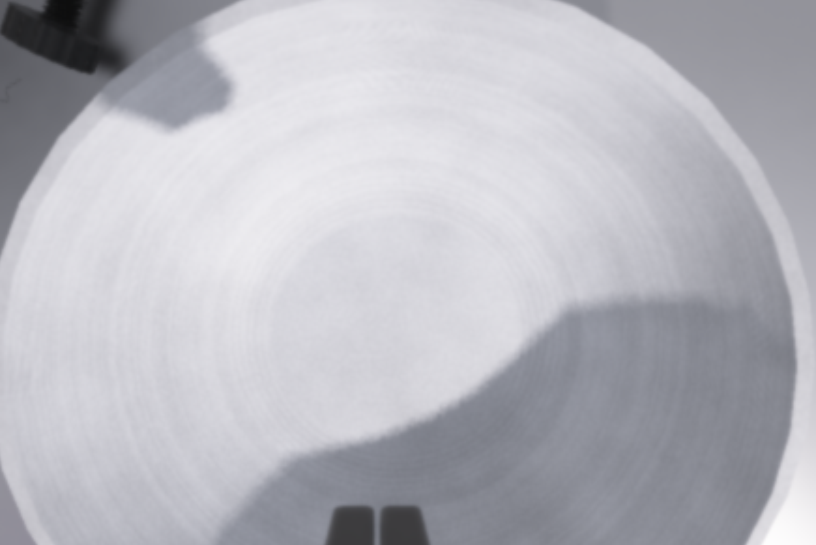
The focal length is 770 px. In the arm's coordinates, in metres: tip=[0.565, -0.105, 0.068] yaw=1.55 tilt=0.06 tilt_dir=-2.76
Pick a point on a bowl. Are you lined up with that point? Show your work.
Bowl: pixel (401, 336)
Going straight down, the gripper lands at: (384, 348)
Gap right in the image ≈ 0.004 m
Gap up in the image ≈ 0.003 m
Image right, in the arm's axes = (cos(yaw), sin(yaw)) = (cos(1.55), sin(1.55)) = (0.021, 1.000)
Image up, in the arm's axes = (-sin(yaw), cos(yaw)) = (-1.000, 0.021)
Move = gap right × image right + gap up × image up = 0.004 × (0.021, 1.000) + 0.003 × (-1.000, 0.021) = (-0.003, 0.004) m
Goal = tip + move = (0.565, -0.105) + (-0.003, 0.004) = (0.562, -0.101) m
Distance to move = √((-0.003)² + 0.004²) = 0.005 m
Lined up (within 0.02 m)? 0.005 < 0.02, so yes
